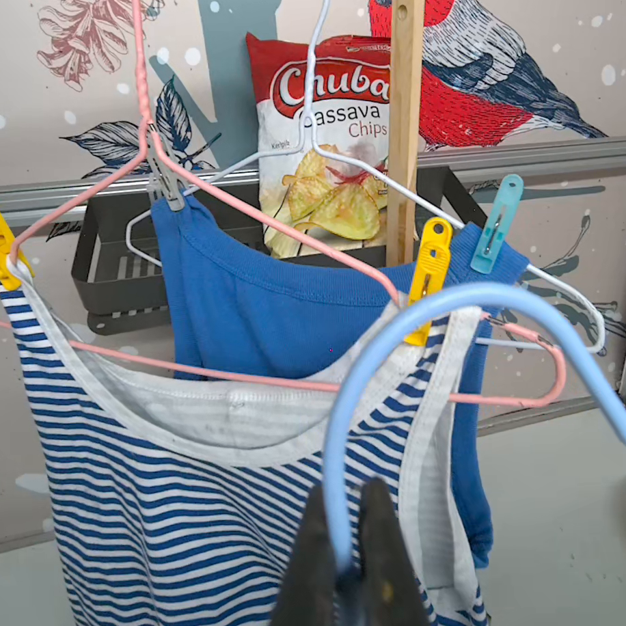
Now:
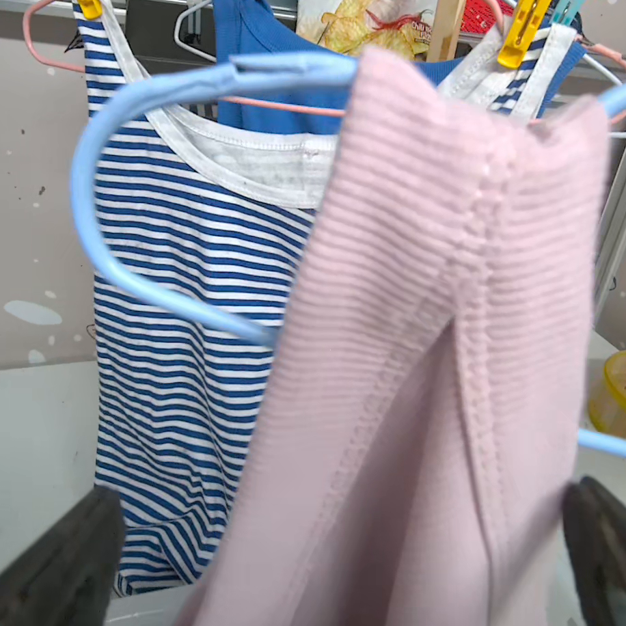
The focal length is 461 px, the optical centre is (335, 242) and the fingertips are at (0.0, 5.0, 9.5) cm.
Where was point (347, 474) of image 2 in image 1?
out of view
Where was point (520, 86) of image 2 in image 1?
[429, 366]
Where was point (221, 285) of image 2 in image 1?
[162, 541]
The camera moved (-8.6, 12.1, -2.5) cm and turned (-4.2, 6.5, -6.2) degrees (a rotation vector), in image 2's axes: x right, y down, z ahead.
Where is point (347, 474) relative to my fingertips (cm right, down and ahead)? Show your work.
Same point in image 1: out of view, so can't triangulate
Depth by eye: about 8.6 cm
Right of the camera: about 0.2 cm
Down from the camera: about 4.0 cm
From the fingertips = (right, down, depth) - fingertips = (0.2, 4.0, 8.6) - (0.0, 5.0, 9.5) = (0.2, -1.0, -0.9) cm
If I closed now, would that point be between the fingertips? maybe
